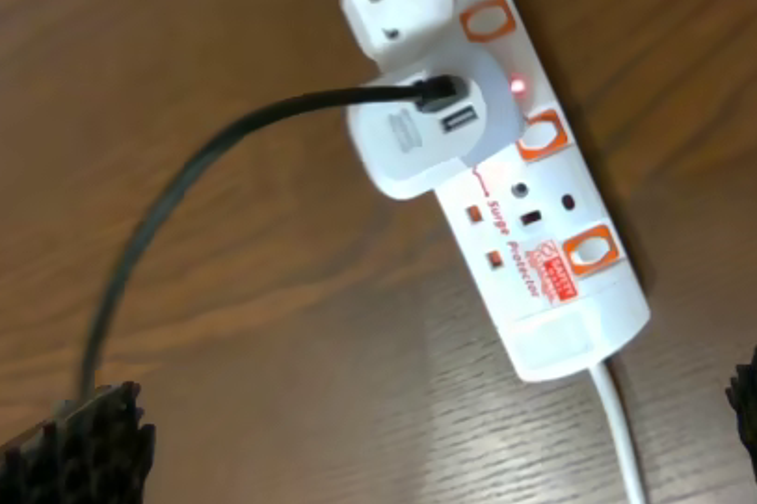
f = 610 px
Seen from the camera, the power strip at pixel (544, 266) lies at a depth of 264 millimetres.
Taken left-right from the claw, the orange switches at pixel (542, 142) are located 53 millimetres right.
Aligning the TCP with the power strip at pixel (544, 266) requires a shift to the right.
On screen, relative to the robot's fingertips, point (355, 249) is higher.
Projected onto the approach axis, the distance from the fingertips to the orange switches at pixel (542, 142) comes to 174 millimetres.
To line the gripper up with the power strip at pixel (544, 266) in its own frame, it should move 55 millimetres right and 67 millimetres down.
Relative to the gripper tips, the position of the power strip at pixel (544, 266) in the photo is higher.
